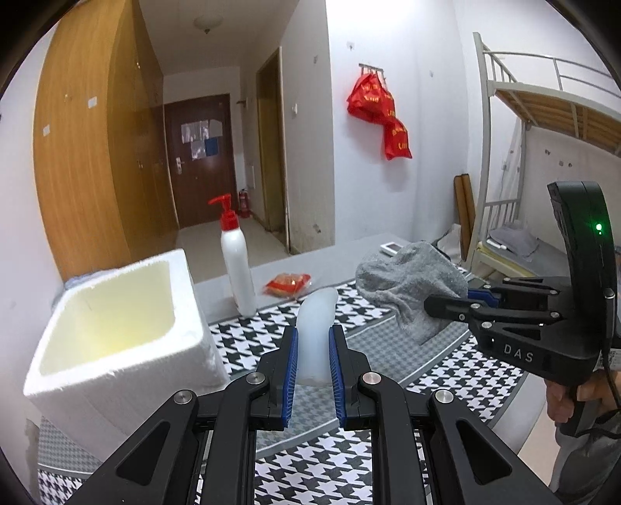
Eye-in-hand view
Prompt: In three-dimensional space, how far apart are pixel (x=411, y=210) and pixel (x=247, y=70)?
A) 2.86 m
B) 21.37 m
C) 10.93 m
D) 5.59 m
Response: A) 2.86 m

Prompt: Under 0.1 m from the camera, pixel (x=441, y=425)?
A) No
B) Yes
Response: B) Yes

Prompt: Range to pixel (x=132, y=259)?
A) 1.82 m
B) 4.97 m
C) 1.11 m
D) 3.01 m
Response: C) 1.11 m

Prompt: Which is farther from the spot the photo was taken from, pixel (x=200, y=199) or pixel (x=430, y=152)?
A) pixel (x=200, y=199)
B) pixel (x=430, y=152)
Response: A) pixel (x=200, y=199)

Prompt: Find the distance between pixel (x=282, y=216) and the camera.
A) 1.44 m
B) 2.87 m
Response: B) 2.87 m

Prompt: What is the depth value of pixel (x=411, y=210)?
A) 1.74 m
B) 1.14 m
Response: A) 1.74 m

